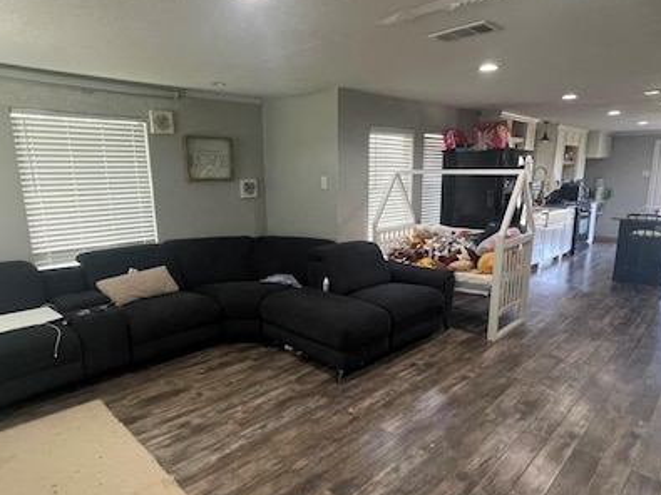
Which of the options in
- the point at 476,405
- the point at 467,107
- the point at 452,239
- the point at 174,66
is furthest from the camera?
the point at 467,107

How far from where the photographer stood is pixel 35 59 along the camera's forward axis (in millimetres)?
3210

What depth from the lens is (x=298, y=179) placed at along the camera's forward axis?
486 centimetres

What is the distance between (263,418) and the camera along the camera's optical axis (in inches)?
102

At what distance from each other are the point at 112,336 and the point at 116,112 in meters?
2.13

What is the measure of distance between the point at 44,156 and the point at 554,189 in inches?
299

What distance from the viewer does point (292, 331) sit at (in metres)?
3.38

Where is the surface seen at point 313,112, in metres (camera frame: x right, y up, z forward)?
(-0.16, 1.42, 4.59)

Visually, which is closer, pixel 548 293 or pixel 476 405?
pixel 476 405

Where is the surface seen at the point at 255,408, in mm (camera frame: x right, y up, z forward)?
(-488, -1071, 2711)

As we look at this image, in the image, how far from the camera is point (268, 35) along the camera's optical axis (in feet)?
8.65

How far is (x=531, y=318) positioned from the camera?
429 cm

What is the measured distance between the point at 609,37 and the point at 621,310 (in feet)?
10.4

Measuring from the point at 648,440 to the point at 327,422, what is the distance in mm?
1868

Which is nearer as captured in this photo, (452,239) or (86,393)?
(86,393)

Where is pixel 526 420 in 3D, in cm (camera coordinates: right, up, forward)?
(123, -109, 250)

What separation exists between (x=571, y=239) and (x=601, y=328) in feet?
12.4

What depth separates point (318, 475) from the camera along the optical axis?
2.08 meters

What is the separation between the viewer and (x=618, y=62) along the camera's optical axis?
3.18 metres

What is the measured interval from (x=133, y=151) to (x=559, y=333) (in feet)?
14.7

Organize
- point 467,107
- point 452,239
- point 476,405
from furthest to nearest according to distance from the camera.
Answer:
point 467,107, point 452,239, point 476,405

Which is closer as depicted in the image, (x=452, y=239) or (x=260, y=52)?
(x=260, y=52)

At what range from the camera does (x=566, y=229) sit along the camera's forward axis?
6.93m
